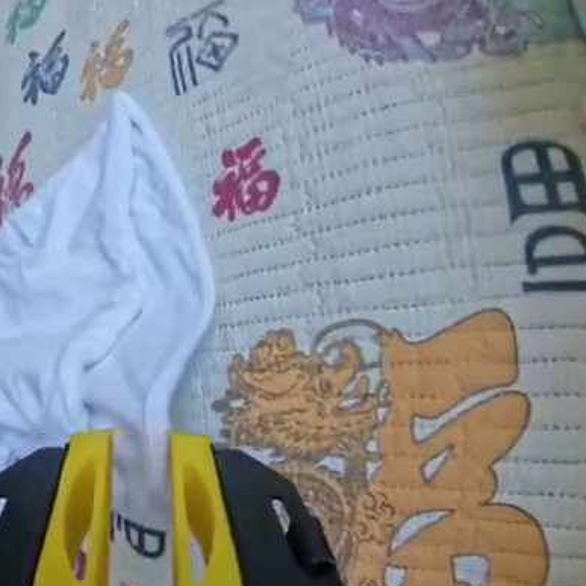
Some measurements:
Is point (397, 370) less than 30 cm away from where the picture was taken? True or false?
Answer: True.
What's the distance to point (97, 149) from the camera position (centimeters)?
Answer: Approximately 27.3 cm.
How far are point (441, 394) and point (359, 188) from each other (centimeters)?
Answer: Approximately 9.1 cm.
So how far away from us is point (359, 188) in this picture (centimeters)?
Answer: Approximately 19.4 cm.
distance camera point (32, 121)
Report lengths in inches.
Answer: Approximately 13.0 in.
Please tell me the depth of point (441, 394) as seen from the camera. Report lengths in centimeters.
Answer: Approximately 17.0 cm.
